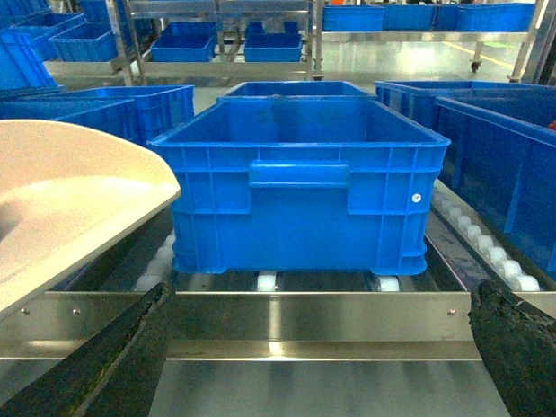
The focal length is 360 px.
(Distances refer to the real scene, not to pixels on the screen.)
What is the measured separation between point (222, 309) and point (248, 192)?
12.9 centimetres

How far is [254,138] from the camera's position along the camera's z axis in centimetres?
79.6

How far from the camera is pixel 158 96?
35.84 inches

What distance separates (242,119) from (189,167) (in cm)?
42.1

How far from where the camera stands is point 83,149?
1.039ft

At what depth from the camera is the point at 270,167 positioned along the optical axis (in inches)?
14.57

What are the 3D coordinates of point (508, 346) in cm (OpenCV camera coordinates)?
(5.3, 3.2, 8.0)

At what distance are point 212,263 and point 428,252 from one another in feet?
0.919

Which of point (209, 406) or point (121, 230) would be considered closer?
point (121, 230)

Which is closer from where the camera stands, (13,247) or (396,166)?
(13,247)

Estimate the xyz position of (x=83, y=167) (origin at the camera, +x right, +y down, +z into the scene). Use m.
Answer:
(-0.171, -0.036, 0.321)

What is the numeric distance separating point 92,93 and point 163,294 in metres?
1.137

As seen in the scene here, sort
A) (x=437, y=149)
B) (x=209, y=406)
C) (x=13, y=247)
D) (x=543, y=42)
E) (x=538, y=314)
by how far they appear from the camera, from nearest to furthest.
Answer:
1. (x=538, y=314)
2. (x=13, y=247)
3. (x=437, y=149)
4. (x=209, y=406)
5. (x=543, y=42)

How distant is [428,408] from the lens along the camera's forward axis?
632 millimetres

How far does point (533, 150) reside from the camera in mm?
449

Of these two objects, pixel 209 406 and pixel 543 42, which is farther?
pixel 543 42

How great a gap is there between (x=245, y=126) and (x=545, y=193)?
56.0 centimetres

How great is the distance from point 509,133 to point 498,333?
520 mm

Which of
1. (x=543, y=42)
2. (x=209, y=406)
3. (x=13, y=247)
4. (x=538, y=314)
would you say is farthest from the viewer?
(x=543, y=42)

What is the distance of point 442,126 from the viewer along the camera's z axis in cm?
74.6

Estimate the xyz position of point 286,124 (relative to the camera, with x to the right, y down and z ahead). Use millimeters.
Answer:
(18, -181, 782)

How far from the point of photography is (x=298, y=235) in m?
0.422

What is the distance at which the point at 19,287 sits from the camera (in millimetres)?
213
